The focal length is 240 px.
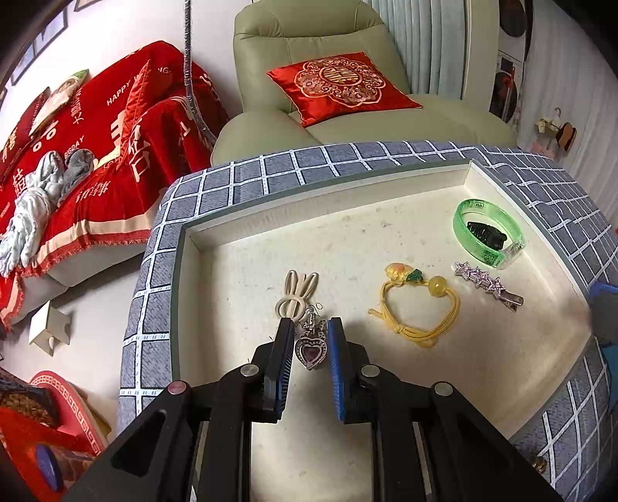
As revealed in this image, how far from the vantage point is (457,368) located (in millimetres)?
114

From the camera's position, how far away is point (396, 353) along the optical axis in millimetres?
126

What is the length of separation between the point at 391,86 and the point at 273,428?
942 millimetres

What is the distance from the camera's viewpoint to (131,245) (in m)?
0.71

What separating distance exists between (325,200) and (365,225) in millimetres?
39

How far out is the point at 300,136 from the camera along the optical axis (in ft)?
1.65

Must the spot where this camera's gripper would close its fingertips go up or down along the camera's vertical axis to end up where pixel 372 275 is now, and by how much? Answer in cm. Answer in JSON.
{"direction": "up", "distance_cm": 2.7}

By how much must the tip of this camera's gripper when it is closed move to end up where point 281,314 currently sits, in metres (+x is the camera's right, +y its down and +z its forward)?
(-0.019, -0.003, 0.016)

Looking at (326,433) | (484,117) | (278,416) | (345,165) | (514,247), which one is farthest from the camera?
(484,117)

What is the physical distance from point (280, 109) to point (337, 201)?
819 millimetres

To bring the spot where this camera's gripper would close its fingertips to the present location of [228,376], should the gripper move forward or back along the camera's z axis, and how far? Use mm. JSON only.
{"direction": "back", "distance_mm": 56}

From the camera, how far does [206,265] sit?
0.588ft

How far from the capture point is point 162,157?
0.53 m

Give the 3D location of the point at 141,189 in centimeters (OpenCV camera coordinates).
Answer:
(-48.6, -21.1, 52.6)

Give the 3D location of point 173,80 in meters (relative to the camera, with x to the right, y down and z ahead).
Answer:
(-0.603, -0.796, 0.669)

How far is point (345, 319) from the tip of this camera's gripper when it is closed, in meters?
0.02

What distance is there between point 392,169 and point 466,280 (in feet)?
0.37

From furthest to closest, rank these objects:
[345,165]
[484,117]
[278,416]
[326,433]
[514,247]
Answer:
[484,117] > [345,165] > [514,247] > [326,433] > [278,416]

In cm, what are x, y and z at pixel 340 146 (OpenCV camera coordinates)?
(3.6, -15.2, 28.0)

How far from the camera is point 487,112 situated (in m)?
0.57

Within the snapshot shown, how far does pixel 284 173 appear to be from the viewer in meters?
0.26

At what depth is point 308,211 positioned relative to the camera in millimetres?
193

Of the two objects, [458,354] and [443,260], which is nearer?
[458,354]

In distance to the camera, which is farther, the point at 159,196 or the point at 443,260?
the point at 159,196

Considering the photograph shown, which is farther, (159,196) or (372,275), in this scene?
(159,196)

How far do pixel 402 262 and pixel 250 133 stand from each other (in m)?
0.50

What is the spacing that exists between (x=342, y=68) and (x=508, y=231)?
79.6 centimetres
